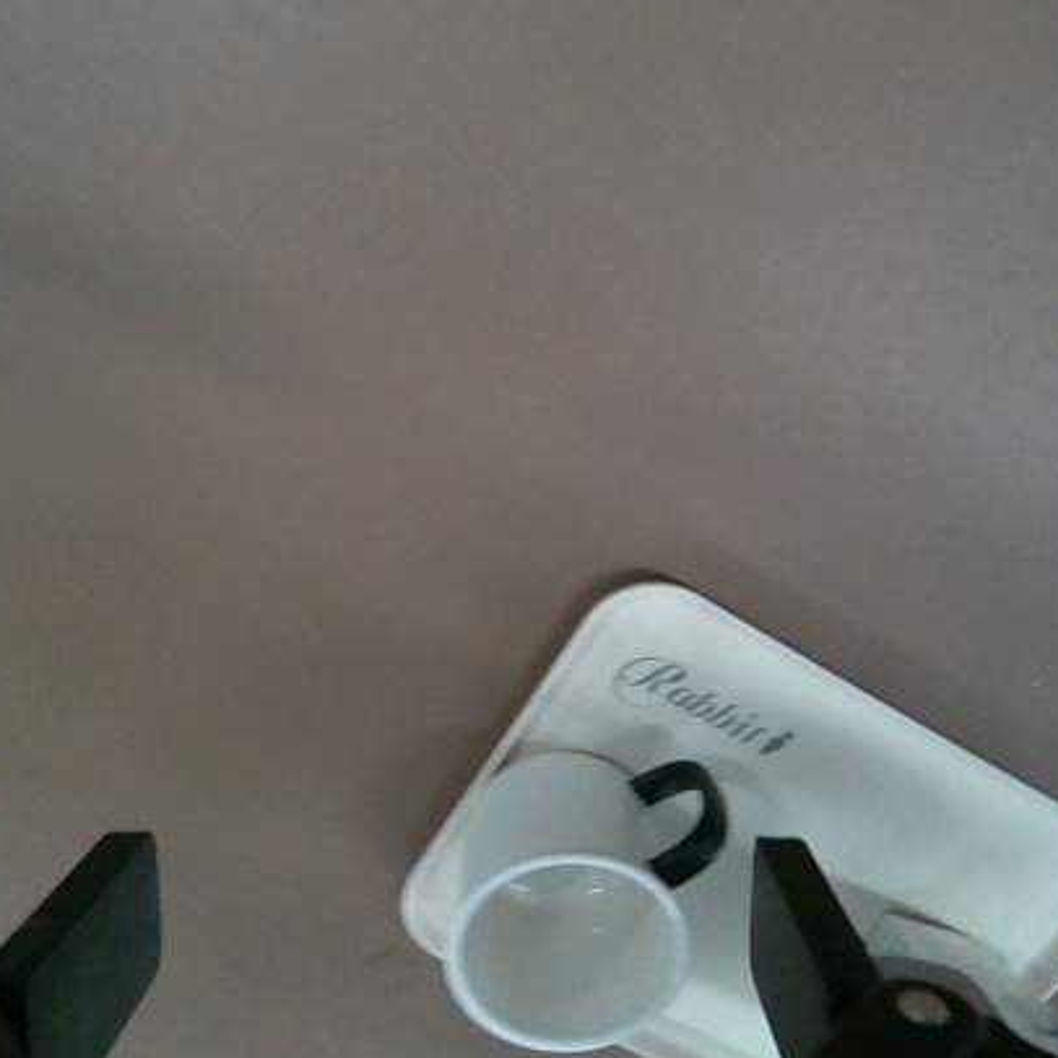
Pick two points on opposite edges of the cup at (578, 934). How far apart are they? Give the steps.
Actual size ~ 11.8 cm
Endpoints: (560, 1051), (607, 761)
Size in pixels = sqrt((607 - 560)**2 + (1051 - 761)**2) = 294 px
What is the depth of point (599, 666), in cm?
44.9
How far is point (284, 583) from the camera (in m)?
0.44
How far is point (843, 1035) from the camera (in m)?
0.10
